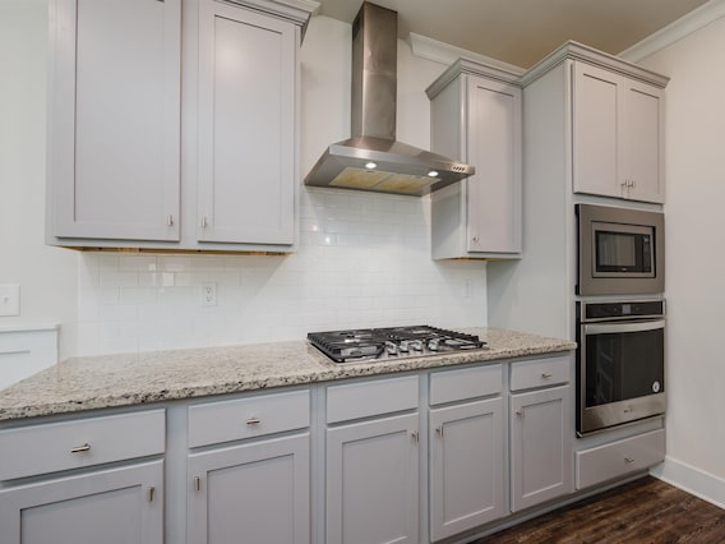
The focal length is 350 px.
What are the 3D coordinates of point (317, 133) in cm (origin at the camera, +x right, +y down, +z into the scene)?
(-28, -85, 212)

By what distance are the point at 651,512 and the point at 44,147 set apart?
3.68 m

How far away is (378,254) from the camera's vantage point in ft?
7.50

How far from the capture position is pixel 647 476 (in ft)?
7.76

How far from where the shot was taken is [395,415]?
61.4 inches

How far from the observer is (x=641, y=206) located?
2273mm

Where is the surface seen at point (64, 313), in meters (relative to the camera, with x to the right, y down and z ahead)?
(-1.39, 0.19, 1.60)

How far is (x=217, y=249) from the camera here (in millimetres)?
1600

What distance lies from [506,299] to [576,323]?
512mm

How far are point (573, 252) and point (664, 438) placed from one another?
1.46 meters

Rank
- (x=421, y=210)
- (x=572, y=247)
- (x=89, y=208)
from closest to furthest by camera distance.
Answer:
(x=89, y=208) → (x=572, y=247) → (x=421, y=210)

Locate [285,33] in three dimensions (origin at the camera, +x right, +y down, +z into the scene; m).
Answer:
(-0.38, -1.16, 1.69)

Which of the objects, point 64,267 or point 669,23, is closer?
point 64,267

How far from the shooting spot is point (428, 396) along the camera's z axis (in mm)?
1635

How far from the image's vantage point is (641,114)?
88.8 inches

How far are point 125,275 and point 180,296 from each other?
0.27 meters

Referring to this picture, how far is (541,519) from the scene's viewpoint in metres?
1.96

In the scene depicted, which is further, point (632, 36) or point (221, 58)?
point (632, 36)

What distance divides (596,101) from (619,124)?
9.3 inches

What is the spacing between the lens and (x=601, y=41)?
247 cm

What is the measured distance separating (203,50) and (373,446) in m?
1.91

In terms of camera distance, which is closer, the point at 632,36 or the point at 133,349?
the point at 133,349

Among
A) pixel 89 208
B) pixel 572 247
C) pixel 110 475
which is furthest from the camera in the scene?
pixel 572 247
